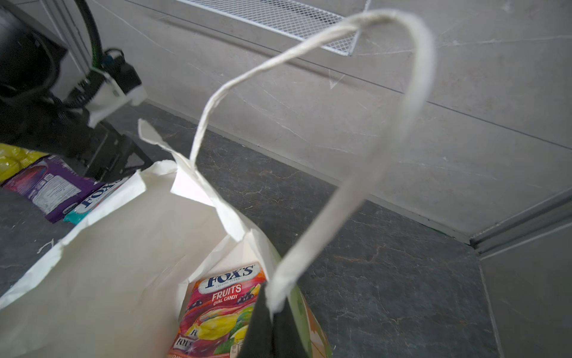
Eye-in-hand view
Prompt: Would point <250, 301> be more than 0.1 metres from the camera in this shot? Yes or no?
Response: Yes.

